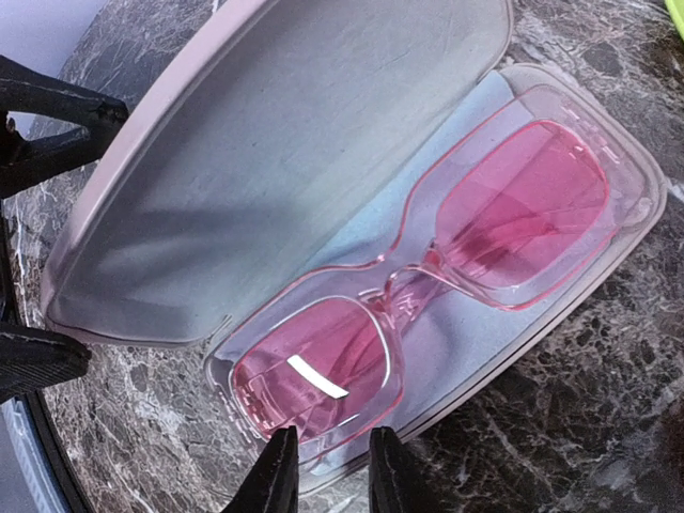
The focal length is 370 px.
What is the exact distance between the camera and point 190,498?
0.464ft

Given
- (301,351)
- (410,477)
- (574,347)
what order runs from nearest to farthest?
(410,477) < (574,347) < (301,351)

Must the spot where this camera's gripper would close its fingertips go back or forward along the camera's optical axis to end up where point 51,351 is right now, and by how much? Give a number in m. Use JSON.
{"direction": "back", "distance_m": 0.036}

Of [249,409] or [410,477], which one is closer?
[410,477]

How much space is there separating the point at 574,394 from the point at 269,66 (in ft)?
0.40

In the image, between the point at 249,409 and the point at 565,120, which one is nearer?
the point at 565,120

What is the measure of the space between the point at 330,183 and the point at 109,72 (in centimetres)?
30.9

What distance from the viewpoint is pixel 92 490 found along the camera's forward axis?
17.9 centimetres

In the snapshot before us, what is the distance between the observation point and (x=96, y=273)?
0.264 ft

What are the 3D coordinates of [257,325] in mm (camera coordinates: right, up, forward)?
(-29, -26, 137)

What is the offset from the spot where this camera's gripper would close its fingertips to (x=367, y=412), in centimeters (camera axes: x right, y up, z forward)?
(1.1, 0.1, 2.0)

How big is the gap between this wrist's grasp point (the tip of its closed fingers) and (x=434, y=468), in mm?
38

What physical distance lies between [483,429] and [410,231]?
68 mm

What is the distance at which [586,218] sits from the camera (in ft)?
0.30

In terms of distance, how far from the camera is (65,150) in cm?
9.4

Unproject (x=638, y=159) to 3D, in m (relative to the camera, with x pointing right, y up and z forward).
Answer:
(0.102, 0.032, 0.089)

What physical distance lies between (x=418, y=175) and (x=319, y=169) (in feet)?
0.12

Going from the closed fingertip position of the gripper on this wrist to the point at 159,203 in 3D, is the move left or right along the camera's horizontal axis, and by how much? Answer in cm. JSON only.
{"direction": "left", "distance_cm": 4.1}

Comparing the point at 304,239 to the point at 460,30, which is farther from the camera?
the point at 304,239

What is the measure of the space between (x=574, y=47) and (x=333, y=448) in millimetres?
176

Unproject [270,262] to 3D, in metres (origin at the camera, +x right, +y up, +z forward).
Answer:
(-0.021, -0.002, 0.124)

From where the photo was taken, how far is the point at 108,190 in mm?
67

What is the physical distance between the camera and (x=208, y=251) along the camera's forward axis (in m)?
0.10

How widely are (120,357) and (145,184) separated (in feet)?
0.50

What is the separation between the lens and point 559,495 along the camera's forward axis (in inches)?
3.24

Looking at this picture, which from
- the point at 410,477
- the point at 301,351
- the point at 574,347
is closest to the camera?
the point at 410,477

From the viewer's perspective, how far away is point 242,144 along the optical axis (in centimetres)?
8.4
